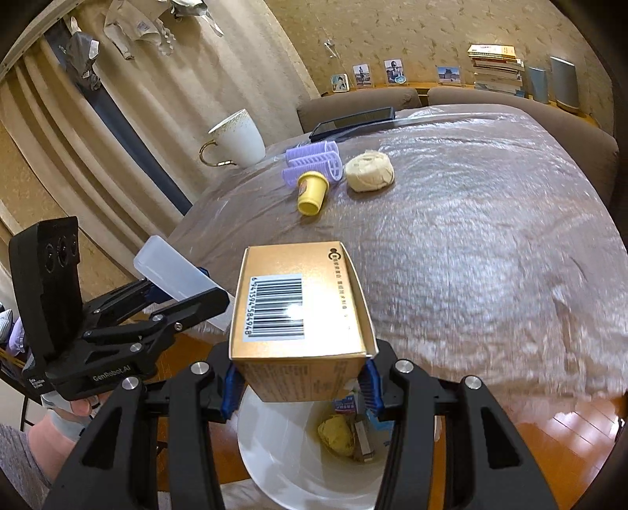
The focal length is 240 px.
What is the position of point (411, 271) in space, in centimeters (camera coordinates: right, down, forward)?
(7.8, 0.6, 16.2)

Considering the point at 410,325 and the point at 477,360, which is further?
the point at 410,325

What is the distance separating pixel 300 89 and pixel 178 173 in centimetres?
105.6

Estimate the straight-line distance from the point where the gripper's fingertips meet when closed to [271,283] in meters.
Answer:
0.050

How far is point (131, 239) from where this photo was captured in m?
1.131

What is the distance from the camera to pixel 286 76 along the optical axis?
1307 millimetres

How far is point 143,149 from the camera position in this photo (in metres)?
1.006

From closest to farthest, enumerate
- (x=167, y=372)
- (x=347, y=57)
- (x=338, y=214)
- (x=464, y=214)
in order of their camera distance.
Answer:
(x=464, y=214) → (x=338, y=214) → (x=347, y=57) → (x=167, y=372)

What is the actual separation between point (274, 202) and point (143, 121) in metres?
1.251

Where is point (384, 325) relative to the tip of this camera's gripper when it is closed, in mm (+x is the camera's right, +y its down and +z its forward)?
(51, 4, 17)

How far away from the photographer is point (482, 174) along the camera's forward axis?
18.2 centimetres

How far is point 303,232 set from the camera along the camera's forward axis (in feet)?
0.801

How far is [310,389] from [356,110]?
139.5 centimetres

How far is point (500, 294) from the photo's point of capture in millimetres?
116

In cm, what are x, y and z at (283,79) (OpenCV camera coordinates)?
(-14.5, -125.8, 130.1)

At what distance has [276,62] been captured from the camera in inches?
47.58

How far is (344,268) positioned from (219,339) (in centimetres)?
16.1

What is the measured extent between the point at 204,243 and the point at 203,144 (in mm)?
1183

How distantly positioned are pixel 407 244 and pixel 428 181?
0.088 m

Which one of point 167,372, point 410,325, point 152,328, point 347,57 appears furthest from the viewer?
point 167,372

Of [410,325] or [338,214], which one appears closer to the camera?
[410,325]

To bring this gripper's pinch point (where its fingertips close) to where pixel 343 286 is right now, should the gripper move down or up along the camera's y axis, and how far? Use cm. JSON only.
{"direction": "up", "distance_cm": 2.8}

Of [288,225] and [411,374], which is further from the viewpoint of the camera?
[288,225]

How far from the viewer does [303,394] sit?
99mm

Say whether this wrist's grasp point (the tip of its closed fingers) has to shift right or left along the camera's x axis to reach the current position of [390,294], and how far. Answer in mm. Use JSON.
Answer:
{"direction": "right", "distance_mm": 58}

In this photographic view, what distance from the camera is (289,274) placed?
92 mm

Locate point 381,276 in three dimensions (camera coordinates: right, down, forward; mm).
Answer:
(57, 10, 171)
